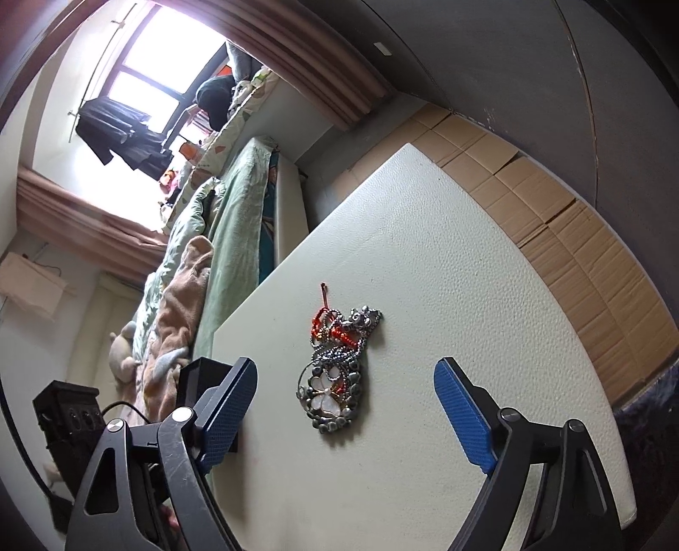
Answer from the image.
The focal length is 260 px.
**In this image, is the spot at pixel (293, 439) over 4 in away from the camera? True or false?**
true

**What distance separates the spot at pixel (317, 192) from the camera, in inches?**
54.3 in

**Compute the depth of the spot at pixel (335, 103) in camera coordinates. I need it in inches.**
47.2 in

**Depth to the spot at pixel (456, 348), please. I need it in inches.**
5.5 in

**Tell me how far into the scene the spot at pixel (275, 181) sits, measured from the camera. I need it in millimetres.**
1124 mm

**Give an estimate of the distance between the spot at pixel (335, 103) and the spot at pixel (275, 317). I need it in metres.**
1.418 m

